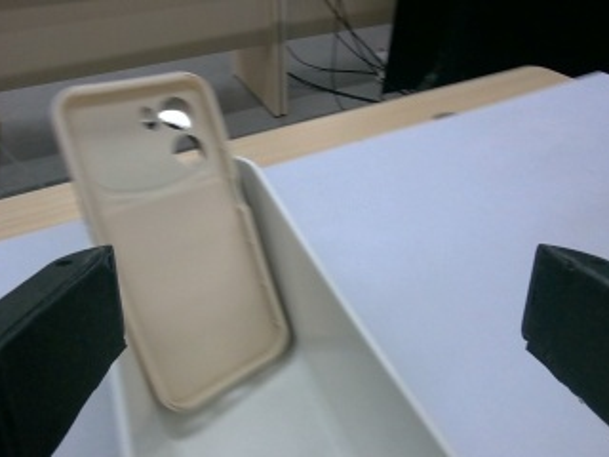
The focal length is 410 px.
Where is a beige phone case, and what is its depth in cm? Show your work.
Position in the image: (164, 208)
Endpoints: (124, 81), (226, 388)
Size in pixels = √((226 - 124)² + (388 - 81)²) = 324 px
Actual size ≈ 17.7 cm
Distance from the camera = focal length · actual size / size in pixels = 410 · 17.7 / 324 = 22.4 cm
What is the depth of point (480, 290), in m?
0.293
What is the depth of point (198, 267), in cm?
23.5
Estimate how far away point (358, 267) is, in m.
0.311
